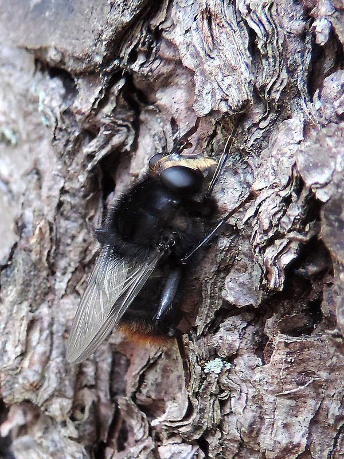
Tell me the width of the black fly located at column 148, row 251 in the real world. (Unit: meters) roughly 0.007 m
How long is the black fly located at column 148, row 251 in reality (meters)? roughly 0.020 m
